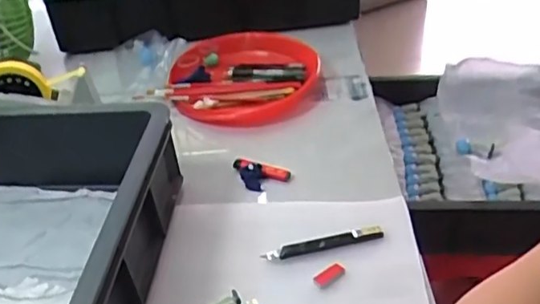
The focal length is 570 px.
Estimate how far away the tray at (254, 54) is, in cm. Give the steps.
Edge pixels: (168, 78), (320, 78)
Physical size across the view ≈ 25.5 cm
Apparent size = 320 − 168 = 152 px
Depth = focal length × physical size ÷ apparent size = 570 × 25.5 ÷ 152 = 95.6 cm
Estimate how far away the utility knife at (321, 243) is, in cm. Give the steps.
Edge pixels: (260, 257), (382, 230)
Physical size across the view ≈ 14.1 cm
Apparent size = √((382 − 260)² + (257 − 230)²) = 125 px
Depth = focal length × physical size ÷ apparent size = 570 × 14.1 ÷ 125 = 64.3 cm
